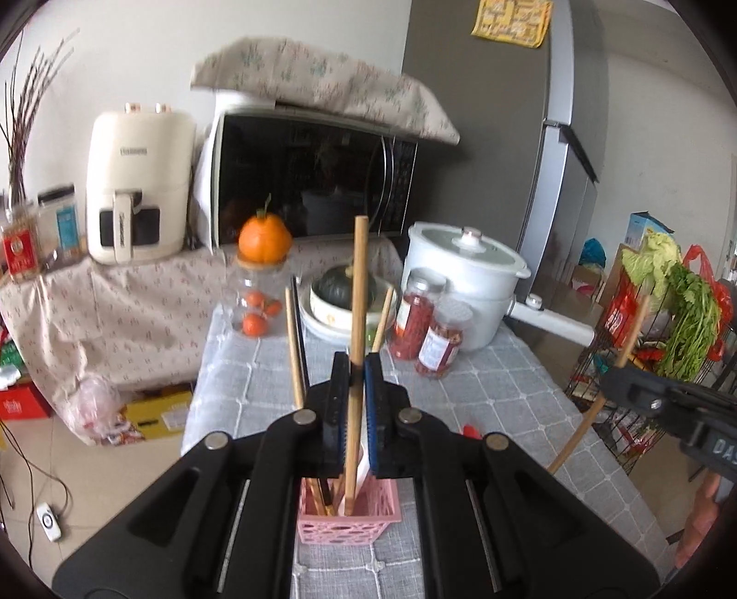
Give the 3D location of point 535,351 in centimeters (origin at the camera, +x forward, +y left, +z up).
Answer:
(103.5, -78.0, -26.4)

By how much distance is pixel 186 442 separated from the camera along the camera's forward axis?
26.2 centimetres

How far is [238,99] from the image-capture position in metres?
0.356

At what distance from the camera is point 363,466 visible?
0.627ft

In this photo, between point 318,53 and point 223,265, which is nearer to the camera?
point 318,53

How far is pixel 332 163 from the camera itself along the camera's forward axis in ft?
1.686

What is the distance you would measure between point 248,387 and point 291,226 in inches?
12.50

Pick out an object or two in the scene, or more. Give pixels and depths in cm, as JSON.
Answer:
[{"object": "grey checked tablecloth", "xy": [483, 405], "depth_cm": 37.5}, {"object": "wooden chopstick", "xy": [359, 285], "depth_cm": 13.3}, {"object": "pink slotted utensil basket", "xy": [350, 520], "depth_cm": 14.2}]

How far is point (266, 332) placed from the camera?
45.1 cm

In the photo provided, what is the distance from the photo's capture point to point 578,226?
2.650 ft

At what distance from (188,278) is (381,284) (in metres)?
0.373

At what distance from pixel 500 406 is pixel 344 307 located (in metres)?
0.296

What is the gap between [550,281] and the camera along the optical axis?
75.6 cm

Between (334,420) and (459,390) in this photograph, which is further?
(459,390)

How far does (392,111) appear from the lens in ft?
1.629

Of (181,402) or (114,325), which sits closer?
(114,325)

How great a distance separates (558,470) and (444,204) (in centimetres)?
72.5

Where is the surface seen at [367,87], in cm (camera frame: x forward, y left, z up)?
(44.7, -2.2, 39.4)
